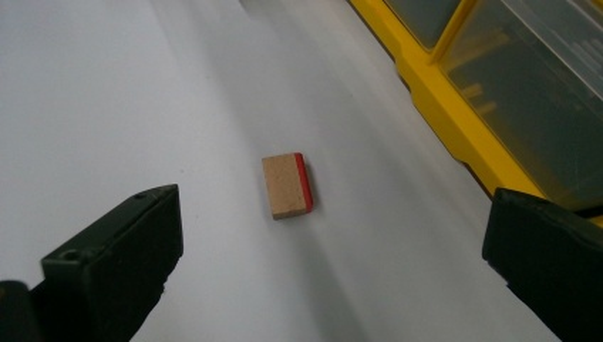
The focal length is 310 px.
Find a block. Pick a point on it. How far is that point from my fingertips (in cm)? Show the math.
Where the fingertips would meet: at (325, 189), depth ≈ 11.2 cm
Block: at (286, 185), depth ≈ 17.9 cm
Forward = object depth − fingertip depth = 17.9 − 11.2 = 6.7 cm
Right of the fingertips ≈ -1.7 cm
Down from the fingertips ≈ 0.2 cm
Straight-line distance = √(forward² + right² + down²) = √(6.7² + (-1.7)² + 0.2²) = 6.9 cm
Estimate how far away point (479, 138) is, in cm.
18.3
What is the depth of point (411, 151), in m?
0.205
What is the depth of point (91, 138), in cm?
20.6
